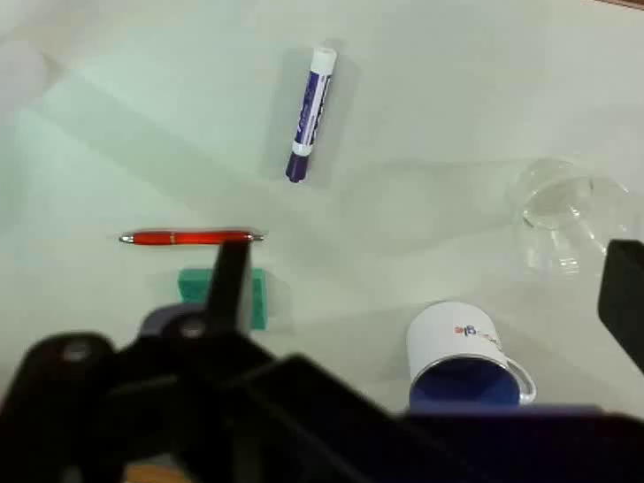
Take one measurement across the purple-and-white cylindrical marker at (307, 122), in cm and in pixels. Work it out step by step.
True size ≈ 11.9 cm
Endpoints: (292, 181), (327, 48)
Size in the image = √((327 - 292)² + (181 - 48)²) = 138 px
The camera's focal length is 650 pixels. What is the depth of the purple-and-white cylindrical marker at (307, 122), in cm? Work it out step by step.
Distance from the camera = focal length × true size / size in the image = 650 × 11.9 / 138 = 56.1 cm
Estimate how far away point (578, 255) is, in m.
0.605
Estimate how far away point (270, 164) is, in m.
0.576
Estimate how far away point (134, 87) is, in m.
0.551
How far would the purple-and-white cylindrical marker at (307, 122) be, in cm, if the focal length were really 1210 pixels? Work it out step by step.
Distance from the camera = focal length × true size / size in the image = 1210 × 11.9 / 138 = 104.3 cm
